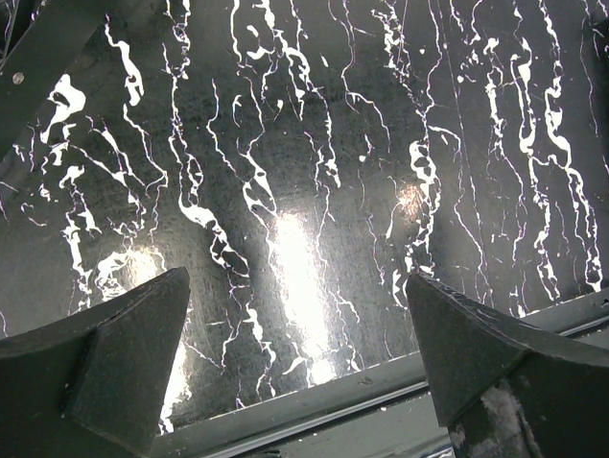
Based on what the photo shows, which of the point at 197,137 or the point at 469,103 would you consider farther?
the point at 469,103

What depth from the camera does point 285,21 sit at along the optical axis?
1.109ft

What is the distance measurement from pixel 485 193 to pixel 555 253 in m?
0.110

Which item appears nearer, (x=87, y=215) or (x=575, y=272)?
(x=87, y=215)

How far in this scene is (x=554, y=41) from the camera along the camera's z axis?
1.329 ft

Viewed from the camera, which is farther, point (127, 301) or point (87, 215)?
point (87, 215)

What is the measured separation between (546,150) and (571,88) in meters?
0.077

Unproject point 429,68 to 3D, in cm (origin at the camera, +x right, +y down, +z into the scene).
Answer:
(12.4, -15.9, 37.1)

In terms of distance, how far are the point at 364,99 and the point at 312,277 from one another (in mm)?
175

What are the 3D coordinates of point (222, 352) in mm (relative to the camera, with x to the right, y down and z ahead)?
(-71, 108, 324)

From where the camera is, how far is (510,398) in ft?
0.258

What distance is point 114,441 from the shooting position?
0.291 feet

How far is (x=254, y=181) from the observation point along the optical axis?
1.086 feet

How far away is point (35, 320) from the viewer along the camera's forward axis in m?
0.291

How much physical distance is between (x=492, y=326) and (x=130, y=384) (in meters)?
0.093

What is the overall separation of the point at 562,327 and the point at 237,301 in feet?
1.182

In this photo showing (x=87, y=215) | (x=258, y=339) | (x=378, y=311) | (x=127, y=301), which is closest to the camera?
(x=127, y=301)

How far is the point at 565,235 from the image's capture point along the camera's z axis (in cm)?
40.8

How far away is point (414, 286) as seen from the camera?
5.67 inches

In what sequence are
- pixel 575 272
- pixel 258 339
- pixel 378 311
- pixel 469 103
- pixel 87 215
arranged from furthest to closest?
pixel 575 272 → pixel 469 103 → pixel 378 311 → pixel 258 339 → pixel 87 215

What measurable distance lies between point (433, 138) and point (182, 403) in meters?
0.338

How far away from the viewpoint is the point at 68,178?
11.70 inches

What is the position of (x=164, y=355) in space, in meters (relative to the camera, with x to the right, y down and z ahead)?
(-0.045, 0.041, 0.121)
